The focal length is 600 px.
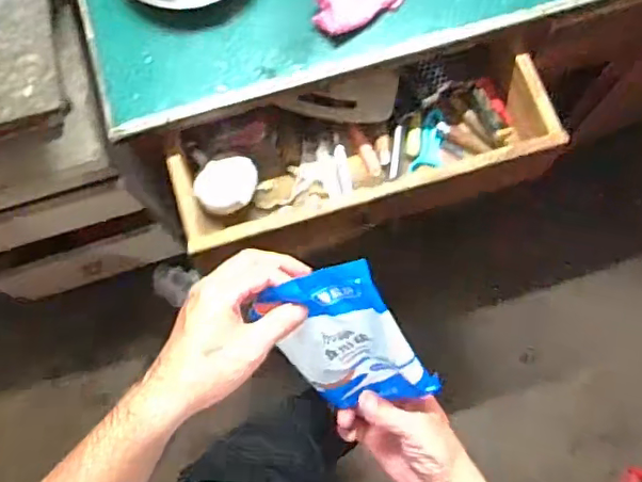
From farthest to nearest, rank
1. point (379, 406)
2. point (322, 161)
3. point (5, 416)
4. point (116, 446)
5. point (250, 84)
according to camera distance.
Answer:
point (5, 416)
point (322, 161)
point (250, 84)
point (379, 406)
point (116, 446)

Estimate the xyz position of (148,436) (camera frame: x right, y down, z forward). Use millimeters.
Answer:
(-118, 134, 410)

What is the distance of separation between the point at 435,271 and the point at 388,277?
142mm

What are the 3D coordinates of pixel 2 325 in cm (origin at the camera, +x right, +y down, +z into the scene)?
(-81.6, 21.7, 153.1)

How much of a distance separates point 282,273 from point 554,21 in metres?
0.625

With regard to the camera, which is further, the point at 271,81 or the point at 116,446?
the point at 271,81

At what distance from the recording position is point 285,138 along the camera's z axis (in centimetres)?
90.8

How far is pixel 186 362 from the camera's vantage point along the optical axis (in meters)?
0.422

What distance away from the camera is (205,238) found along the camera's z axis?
0.803 metres

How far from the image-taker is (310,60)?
0.792 m

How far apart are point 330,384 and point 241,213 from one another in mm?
444

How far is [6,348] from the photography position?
1542 millimetres

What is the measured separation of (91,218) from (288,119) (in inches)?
19.01

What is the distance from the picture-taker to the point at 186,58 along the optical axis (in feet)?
2.630

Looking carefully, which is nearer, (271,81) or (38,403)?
(271,81)

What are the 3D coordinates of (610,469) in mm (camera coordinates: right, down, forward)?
(798, 630, 1645)

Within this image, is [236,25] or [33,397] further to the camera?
[33,397]

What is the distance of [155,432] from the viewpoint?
412mm

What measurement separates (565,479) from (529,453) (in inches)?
4.50

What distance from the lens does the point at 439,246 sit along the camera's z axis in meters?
1.725

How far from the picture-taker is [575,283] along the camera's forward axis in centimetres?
167.2

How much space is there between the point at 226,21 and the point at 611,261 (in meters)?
1.276

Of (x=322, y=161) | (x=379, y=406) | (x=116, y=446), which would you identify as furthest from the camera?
(x=322, y=161)
